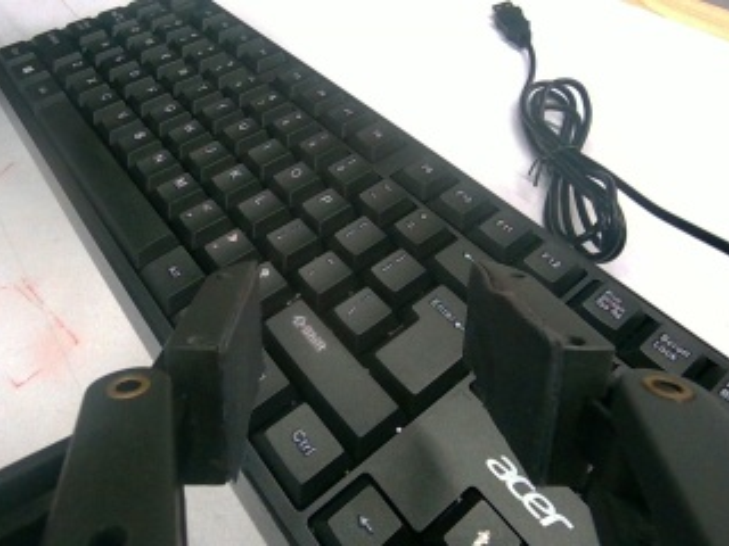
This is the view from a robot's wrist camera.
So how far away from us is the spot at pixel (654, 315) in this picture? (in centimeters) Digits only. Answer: 15.6
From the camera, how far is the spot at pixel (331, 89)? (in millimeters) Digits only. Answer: 223
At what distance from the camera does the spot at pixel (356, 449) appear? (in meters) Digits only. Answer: 0.130
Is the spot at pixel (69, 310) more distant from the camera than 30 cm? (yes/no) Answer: no
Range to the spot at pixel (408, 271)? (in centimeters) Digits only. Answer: 16.1
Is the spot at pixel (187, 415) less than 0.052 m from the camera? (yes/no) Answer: no
